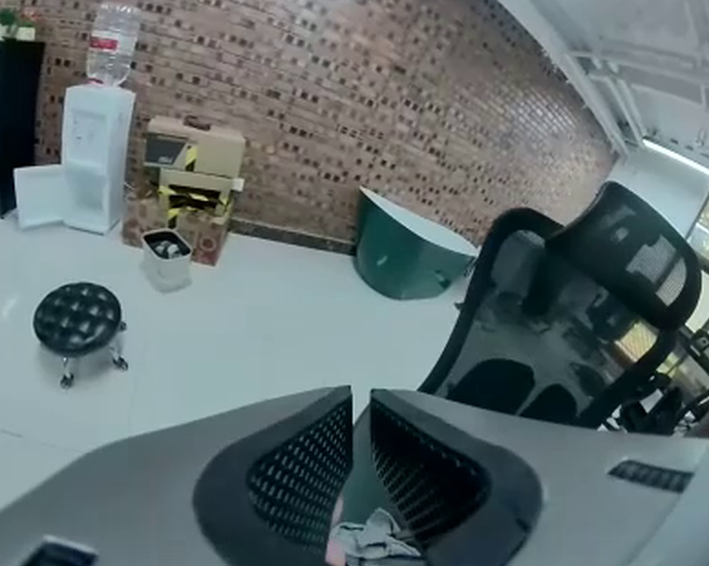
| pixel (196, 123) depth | 1.26 m |
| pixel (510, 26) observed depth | 1.42 m |
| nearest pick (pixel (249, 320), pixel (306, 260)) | pixel (249, 320) |
